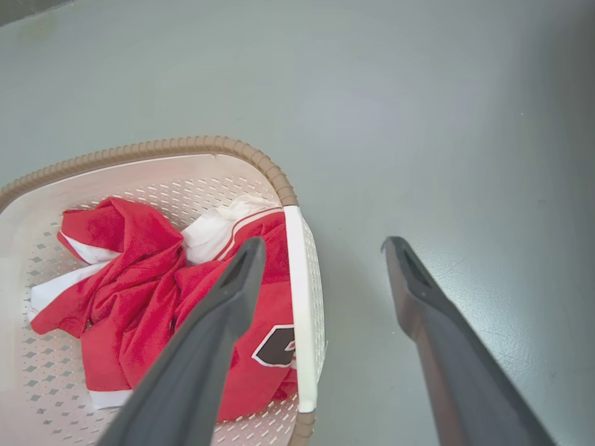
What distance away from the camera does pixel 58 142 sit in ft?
1.461

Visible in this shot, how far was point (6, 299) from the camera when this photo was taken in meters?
0.264

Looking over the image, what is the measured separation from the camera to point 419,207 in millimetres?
288

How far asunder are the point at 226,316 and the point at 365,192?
248 mm

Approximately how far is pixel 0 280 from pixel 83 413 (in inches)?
5.55

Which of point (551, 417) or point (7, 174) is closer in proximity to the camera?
point (551, 417)

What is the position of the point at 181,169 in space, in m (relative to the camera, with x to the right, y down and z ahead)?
(-0.087, -0.041, 0.235)

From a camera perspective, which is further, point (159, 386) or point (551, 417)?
point (551, 417)

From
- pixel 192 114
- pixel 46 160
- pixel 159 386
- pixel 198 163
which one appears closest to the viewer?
pixel 159 386

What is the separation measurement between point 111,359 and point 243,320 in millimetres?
264

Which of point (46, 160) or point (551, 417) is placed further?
point (46, 160)

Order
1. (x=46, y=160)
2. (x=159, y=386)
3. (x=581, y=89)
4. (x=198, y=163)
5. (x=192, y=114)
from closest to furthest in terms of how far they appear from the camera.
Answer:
1. (x=159, y=386)
2. (x=198, y=163)
3. (x=581, y=89)
4. (x=192, y=114)
5. (x=46, y=160)

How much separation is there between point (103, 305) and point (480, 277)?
0.337m

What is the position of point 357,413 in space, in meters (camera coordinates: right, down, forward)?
(0.055, 0.176, 0.276)

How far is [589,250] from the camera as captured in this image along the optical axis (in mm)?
242

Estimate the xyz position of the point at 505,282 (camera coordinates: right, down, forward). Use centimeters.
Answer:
(18.3, 5.3, 25.7)

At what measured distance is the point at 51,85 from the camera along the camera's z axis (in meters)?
0.473

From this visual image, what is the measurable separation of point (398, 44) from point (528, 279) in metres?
0.269

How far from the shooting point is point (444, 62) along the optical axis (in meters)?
0.303

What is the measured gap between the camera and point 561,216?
25.2 centimetres

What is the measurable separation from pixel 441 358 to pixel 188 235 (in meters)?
0.288

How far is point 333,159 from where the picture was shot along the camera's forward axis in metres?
0.320

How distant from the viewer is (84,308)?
0.937ft
